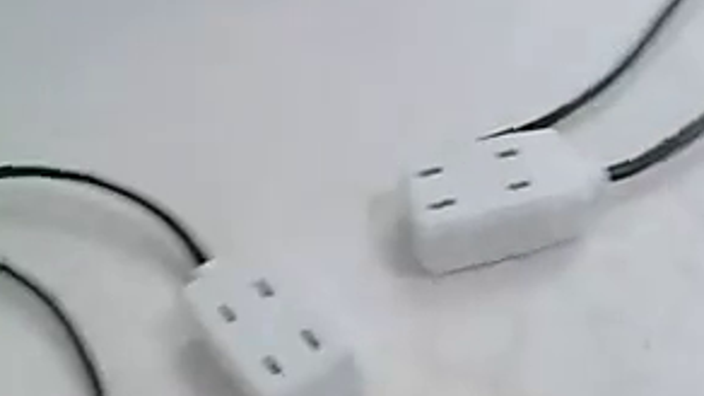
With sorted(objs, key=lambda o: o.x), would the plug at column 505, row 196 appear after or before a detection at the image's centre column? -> After.
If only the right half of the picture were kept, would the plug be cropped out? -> No.
